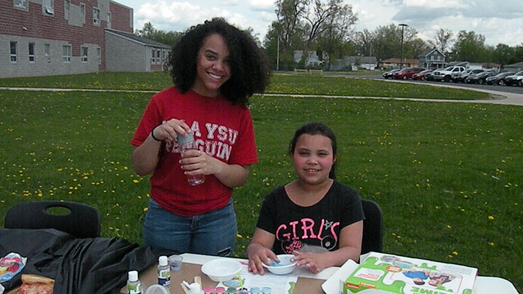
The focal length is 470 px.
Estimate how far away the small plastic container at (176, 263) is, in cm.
203.5
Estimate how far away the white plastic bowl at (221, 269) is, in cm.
200.6
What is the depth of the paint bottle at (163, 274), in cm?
179.3
